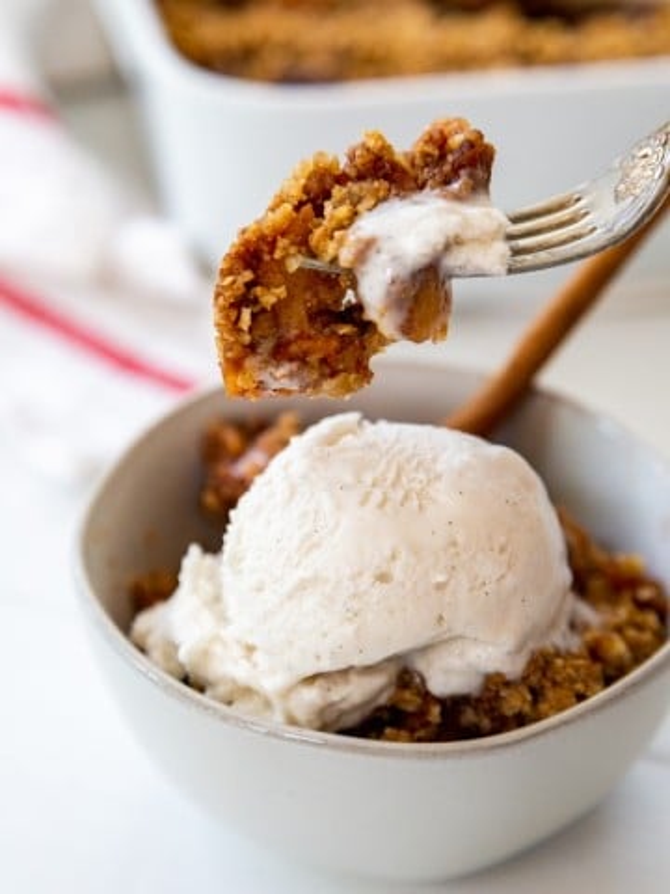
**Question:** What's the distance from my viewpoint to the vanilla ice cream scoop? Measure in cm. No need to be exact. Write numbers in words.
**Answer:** Thirty-seven centimetres.

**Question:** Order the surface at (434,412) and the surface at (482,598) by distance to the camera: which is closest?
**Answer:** The surface at (482,598).

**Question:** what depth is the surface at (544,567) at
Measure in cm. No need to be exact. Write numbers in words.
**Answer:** Thirty-eight centimetres.

